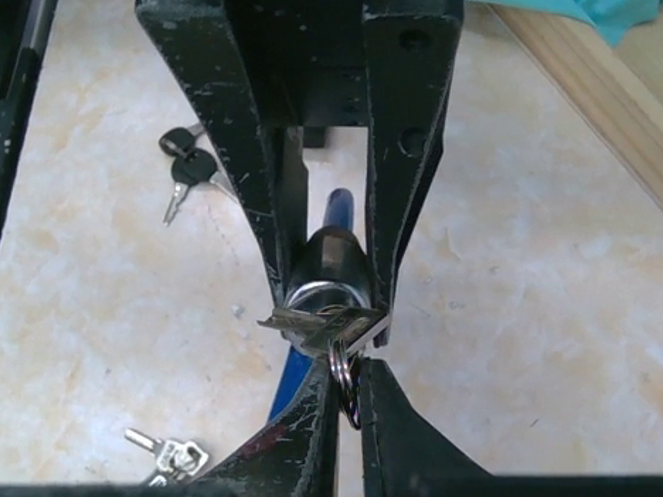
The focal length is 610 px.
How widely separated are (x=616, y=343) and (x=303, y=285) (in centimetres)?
29.8

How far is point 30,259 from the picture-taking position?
1.393ft

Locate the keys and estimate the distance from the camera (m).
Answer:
(326, 323), 0.149 m

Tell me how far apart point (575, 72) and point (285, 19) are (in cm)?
35.3

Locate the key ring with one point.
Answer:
(344,370)

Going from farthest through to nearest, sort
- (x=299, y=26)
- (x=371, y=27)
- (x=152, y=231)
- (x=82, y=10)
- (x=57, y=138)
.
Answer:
1. (x=82, y=10)
2. (x=57, y=138)
3. (x=152, y=231)
4. (x=299, y=26)
5. (x=371, y=27)

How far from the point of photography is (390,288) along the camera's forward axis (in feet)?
0.64

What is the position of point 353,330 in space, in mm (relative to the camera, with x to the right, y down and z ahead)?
(5, 19, 140)

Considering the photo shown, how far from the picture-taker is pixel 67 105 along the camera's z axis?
471 mm

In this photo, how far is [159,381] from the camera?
39.2cm

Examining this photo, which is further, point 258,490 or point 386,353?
point 386,353

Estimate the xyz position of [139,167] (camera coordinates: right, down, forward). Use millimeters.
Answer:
(-136, -57, 451)

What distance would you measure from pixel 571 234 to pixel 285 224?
0.982 feet

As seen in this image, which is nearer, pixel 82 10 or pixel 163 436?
pixel 163 436

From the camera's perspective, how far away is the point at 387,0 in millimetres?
132

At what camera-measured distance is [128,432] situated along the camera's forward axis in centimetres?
37.9

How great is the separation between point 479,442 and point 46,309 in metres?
0.29

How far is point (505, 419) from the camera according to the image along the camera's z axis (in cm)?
37.9

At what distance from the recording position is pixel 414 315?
406mm

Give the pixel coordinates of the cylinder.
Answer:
(319, 266)
